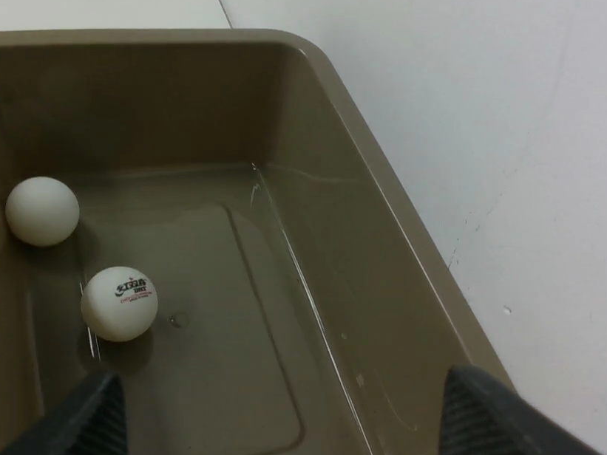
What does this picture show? Two white balls, one with dark printed lettering, lie inside a brownish bin on a pale surface, with the dark, blurry tips of a gripper at the bottom edge.
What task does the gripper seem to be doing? It seems to be reaching into a bin to pick up or drop off a ball.
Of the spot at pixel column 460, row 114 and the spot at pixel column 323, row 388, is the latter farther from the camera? Yes
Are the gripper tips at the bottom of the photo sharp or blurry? They are blurry.
